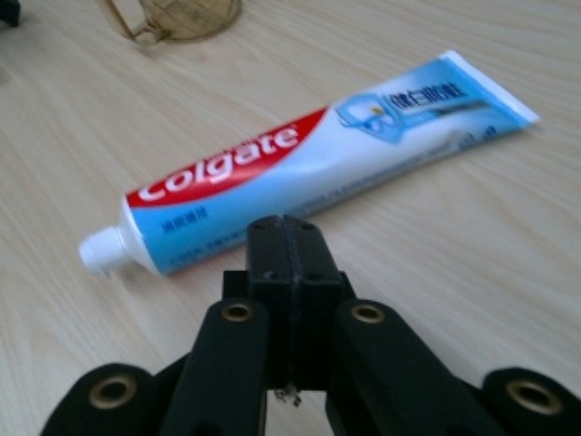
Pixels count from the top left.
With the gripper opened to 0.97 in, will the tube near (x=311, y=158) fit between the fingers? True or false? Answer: false
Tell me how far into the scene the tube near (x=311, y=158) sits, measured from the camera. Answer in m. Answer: The tube near (x=311, y=158) sits about 0.164 m away.
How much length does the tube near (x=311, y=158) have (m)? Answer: It's 0.205 m long.
